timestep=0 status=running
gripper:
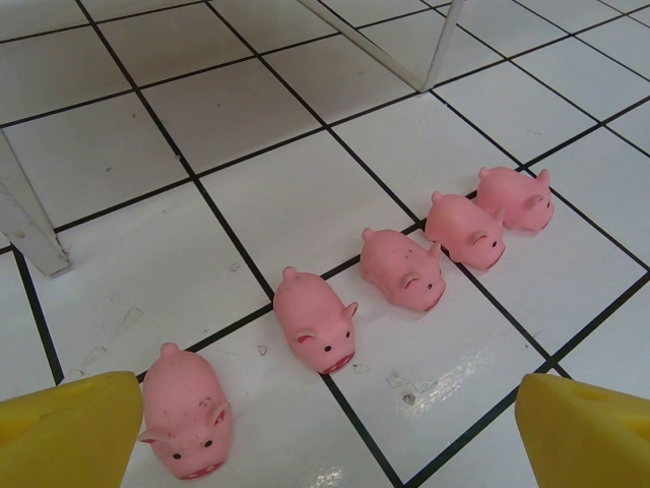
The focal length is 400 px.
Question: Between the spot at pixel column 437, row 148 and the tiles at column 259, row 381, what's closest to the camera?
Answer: The tiles at column 259, row 381 are nearer the lens.

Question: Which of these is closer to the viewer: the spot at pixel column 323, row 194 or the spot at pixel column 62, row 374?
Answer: The spot at pixel column 62, row 374, it seems.

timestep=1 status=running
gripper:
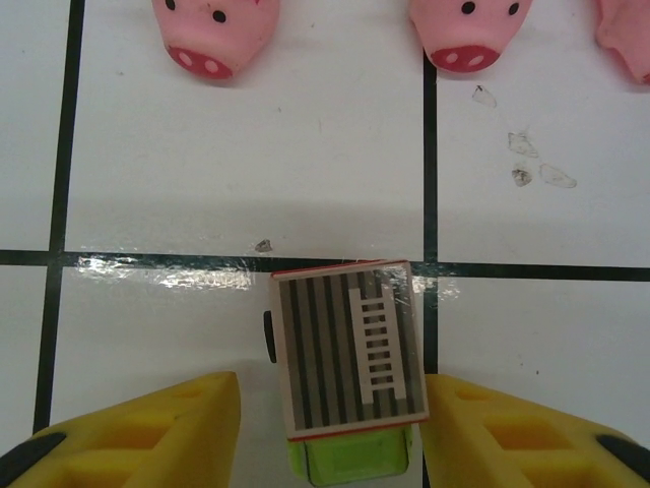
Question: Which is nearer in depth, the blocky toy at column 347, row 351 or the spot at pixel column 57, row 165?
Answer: The blocky toy at column 347, row 351 is the nearer one.

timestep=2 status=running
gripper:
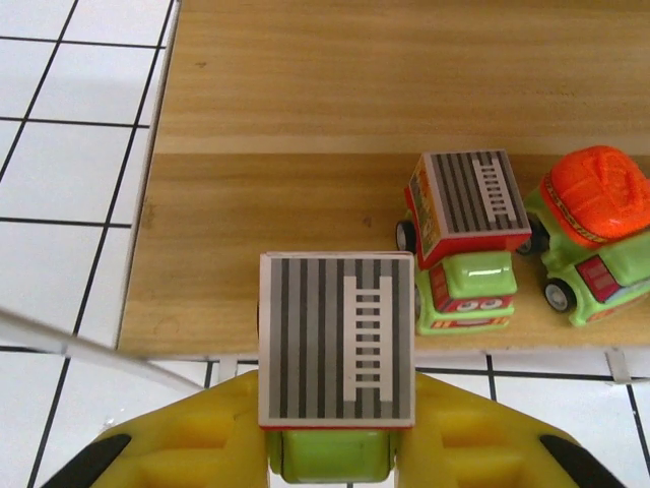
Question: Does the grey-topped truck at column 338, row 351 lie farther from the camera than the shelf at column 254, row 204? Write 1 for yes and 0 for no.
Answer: 0

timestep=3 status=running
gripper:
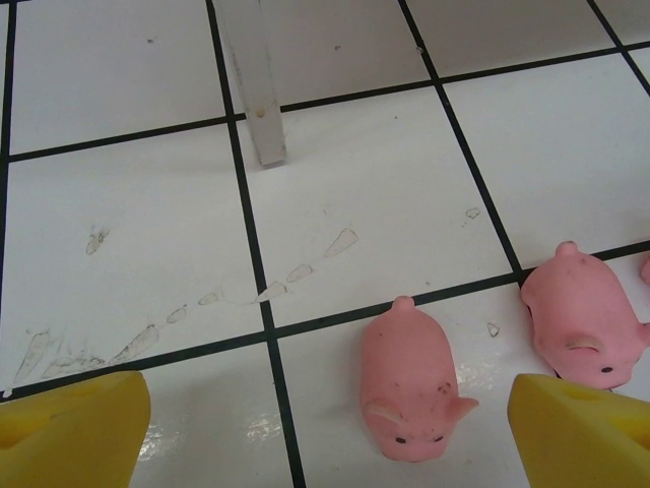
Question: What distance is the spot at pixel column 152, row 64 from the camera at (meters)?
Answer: Somewhere near 0.195 m.

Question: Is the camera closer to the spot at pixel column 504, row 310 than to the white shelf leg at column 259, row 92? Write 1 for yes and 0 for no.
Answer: 0

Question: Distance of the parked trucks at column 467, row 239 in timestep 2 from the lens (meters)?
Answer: The parked trucks at column 467, row 239 in timestep 2 sits about 0.110 m away.

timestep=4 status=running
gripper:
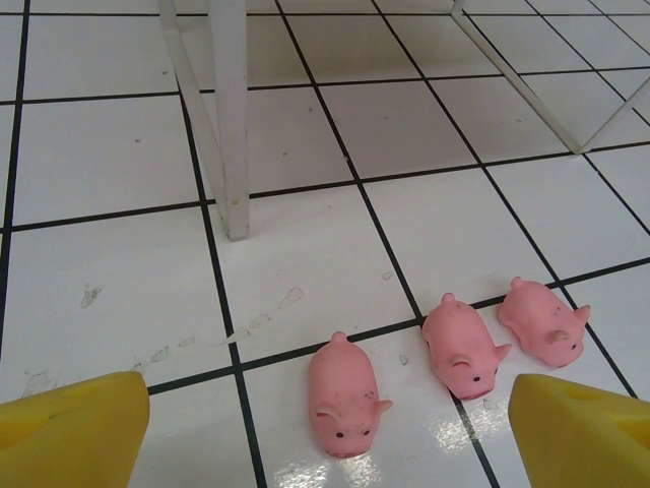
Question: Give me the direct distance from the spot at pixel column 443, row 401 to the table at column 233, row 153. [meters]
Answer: My estimate is 0.154 m.

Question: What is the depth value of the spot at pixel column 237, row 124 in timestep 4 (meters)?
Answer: 0.159 m.

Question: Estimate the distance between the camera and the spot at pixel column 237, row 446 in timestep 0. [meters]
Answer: Somewhere near 0.167 m.

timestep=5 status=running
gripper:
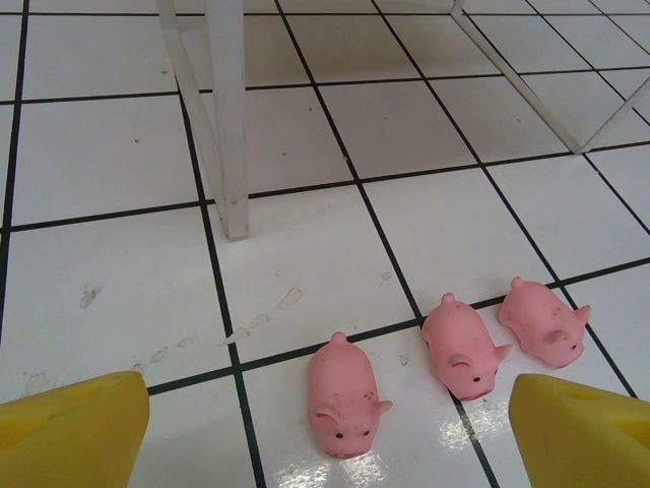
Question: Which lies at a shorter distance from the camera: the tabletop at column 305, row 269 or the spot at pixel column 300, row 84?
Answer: The tabletop at column 305, row 269, by the look of it.

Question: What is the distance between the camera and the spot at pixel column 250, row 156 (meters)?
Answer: Around 0.262 m.

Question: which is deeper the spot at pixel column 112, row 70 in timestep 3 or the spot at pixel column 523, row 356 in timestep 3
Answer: The spot at pixel column 112, row 70 in timestep 3 is the farther one.

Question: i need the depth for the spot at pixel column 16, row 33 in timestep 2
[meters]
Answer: About 0.403 m.

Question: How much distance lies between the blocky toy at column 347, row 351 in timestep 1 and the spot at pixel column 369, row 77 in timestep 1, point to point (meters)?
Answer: That's roughly 0.080 m.

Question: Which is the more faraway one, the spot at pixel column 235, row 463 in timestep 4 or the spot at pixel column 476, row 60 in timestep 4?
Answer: The farther one is the spot at pixel column 476, row 60 in timestep 4.

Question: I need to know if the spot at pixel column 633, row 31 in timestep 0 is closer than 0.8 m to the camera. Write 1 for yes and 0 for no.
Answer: 1

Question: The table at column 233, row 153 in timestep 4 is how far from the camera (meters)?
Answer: It's 0.170 m away.

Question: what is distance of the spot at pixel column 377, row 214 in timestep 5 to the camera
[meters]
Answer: Close to 0.254 m.

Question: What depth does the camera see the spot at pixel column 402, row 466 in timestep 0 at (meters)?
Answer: 0.168 m or so.

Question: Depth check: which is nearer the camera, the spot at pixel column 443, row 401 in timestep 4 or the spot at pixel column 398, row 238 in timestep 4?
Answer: the spot at pixel column 443, row 401 in timestep 4

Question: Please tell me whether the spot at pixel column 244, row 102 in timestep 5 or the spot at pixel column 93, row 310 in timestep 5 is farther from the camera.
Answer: The spot at pixel column 93, row 310 in timestep 5 is further.

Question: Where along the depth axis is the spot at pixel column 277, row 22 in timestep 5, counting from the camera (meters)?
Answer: Approximately 0.351 m.

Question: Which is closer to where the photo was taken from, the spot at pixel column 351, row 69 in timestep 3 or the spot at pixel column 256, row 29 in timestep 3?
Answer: The spot at pixel column 256, row 29 in timestep 3 is closest.

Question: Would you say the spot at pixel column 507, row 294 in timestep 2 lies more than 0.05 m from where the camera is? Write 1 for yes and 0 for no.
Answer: 1

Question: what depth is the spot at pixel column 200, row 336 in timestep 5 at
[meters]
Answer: Maybe 0.195 m.

